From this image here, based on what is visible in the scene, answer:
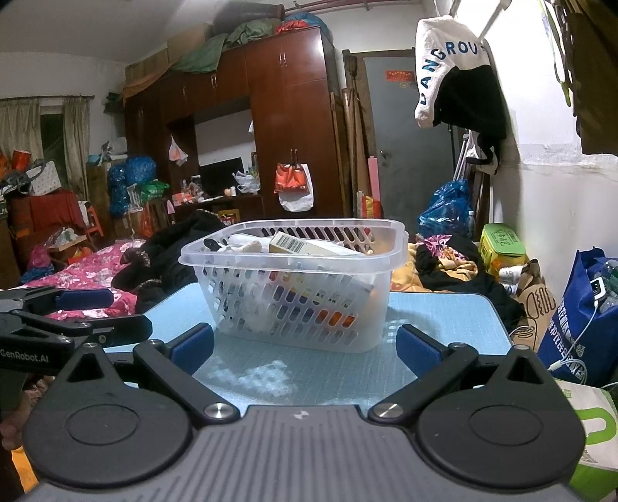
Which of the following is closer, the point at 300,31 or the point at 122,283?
the point at 122,283

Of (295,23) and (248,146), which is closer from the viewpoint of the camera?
(295,23)

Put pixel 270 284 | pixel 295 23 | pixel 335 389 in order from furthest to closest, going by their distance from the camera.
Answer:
1. pixel 295 23
2. pixel 270 284
3. pixel 335 389

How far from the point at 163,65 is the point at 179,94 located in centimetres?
52.7

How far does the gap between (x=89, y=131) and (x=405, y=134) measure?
3.777 m

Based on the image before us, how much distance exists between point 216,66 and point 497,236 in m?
2.863

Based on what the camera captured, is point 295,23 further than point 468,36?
Yes

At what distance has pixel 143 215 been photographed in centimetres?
272.9

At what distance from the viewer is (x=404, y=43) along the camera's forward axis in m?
2.247

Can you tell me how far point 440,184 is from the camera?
247.8 cm

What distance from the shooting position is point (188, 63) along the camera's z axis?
7.857ft

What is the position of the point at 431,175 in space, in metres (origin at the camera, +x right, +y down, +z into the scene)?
(1.186, -0.790, 2.471)

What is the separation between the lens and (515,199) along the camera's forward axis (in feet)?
3.419

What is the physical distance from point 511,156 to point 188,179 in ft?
10.612

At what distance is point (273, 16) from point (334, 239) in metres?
3.049

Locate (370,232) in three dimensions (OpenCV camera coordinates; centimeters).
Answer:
(9.8, -4.0, 43.1)

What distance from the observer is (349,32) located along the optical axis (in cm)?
237.2

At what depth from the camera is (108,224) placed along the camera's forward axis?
2.907 m

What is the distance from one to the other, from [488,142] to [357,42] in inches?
86.08

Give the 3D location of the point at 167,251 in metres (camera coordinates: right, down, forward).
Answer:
(-0.736, -0.039, 1.409)

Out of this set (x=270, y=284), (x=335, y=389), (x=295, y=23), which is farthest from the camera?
(x=295, y=23)

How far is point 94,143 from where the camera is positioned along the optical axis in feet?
9.081

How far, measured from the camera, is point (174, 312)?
0.471 m
